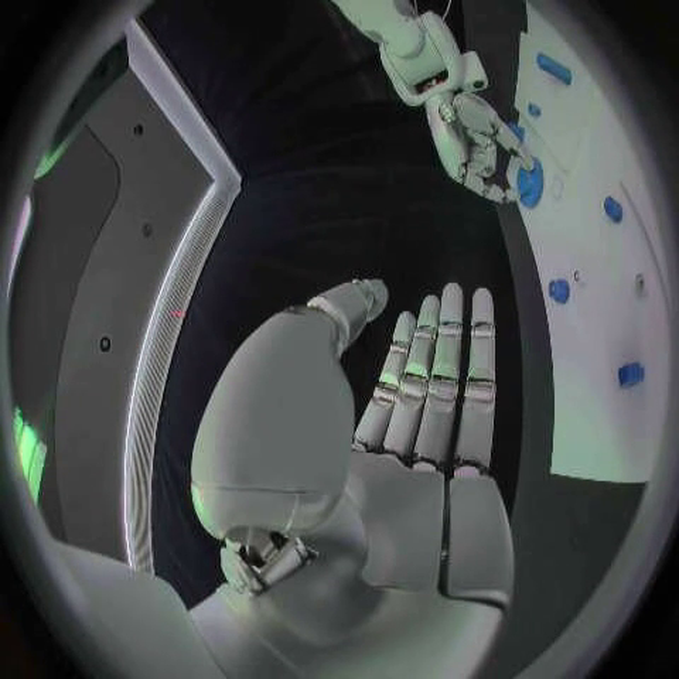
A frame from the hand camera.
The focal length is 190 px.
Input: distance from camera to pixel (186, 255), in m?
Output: 1.014
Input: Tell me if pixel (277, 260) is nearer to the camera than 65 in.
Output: Yes
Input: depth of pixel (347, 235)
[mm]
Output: 661
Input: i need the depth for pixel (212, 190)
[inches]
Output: 43.3
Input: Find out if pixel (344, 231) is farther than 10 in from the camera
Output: Yes
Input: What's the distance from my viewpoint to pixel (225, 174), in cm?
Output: 114.8
